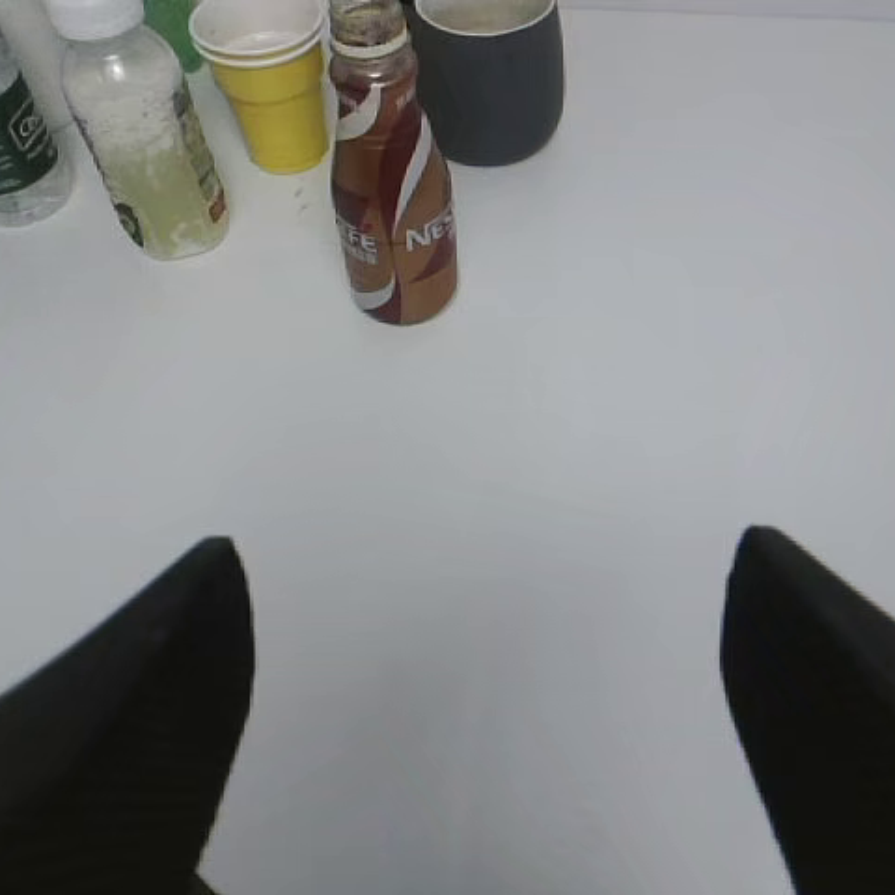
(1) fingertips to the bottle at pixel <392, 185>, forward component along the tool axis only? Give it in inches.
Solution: 11.7 in
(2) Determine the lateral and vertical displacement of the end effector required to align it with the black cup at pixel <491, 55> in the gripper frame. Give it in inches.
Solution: 0.3 in to the right, 1.8 in up
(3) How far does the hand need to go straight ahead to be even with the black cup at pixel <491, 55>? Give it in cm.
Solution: 40.7 cm
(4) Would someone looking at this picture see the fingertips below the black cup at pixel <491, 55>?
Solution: yes
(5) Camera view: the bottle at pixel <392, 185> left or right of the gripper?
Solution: left
